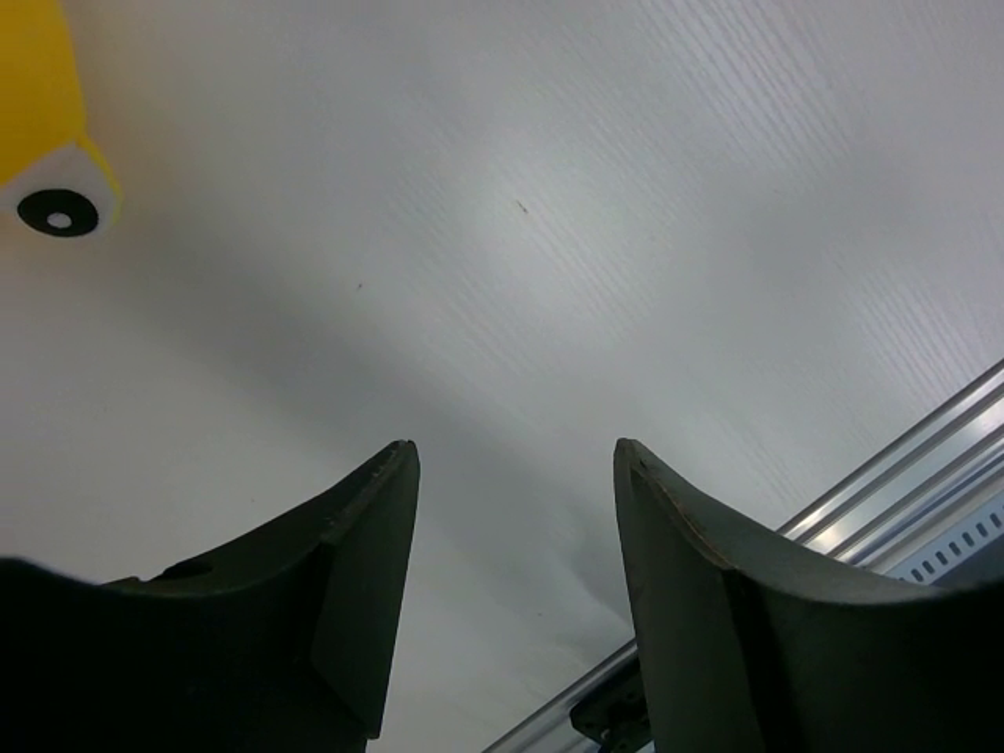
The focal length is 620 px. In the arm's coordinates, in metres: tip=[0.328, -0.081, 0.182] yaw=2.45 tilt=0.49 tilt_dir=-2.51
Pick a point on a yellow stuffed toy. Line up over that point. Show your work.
Yellow stuffed toy: pixel (57, 181)
Spot straight below the gripper: (475, 287)
Error right in the image ≈ -0.148 m
Error up in the image ≈ 0.059 m
Image right, in the arm's axes = (cos(yaw), sin(yaw)) = (cos(2.45), sin(2.45)) = (-0.770, 0.638)
Image up, in the arm's axes = (-sin(yaw), cos(yaw)) = (-0.638, -0.770)
Move = error right · image right + error up · image up = -0.148 · (-0.770, 0.638) + 0.059 · (-0.638, -0.770) = (0.076, -0.140) m
Target = tip + move = (0.328, -0.081) + (0.076, -0.140) = (0.404, -0.221) m
Length of the move = √(0.076² + (-0.140)²) = 0.159 m
Lined up to begin with (within 0.02 m)? 0.159 ≥ 0.02, so no
